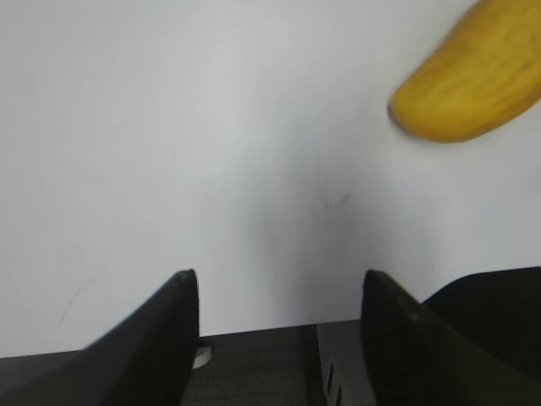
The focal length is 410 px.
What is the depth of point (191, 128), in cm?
25.7
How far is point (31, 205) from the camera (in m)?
0.26
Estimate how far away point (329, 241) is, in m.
0.27
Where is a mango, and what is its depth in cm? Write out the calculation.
Position in the image: (469, 80)
Edge pixels: (444, 40), (523, 112)
Size in pixels = sqrt((523 - 444)^2 + (112 - 40)^2) = 107 px
True size ≈ 5.8 cm
Distance from the camera = focal length * true size / size in pixels = 410 * 5.8 / 107 = 22.2 cm
